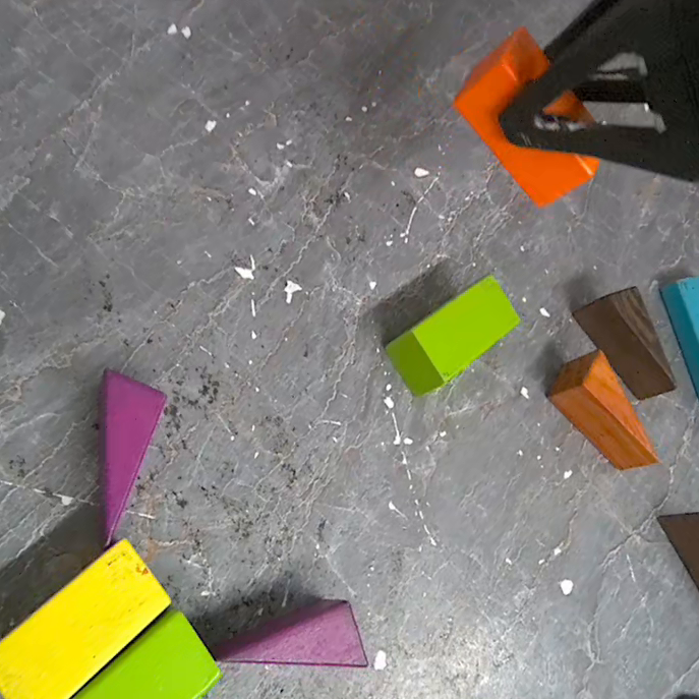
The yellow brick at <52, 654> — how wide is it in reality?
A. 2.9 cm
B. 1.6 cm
A.
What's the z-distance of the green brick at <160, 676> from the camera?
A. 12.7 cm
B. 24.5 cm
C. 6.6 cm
B.
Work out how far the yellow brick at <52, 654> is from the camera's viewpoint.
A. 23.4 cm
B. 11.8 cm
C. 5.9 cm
A.
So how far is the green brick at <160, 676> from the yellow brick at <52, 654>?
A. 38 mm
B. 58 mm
A.
